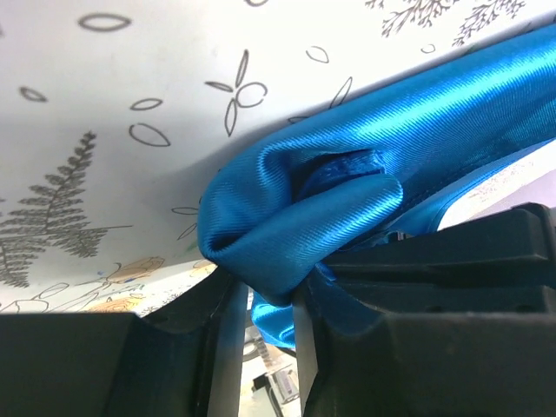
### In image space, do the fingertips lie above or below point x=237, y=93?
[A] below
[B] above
A

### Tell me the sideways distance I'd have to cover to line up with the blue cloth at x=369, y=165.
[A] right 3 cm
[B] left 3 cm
A

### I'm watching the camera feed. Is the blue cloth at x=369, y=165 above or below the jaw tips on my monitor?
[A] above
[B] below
A

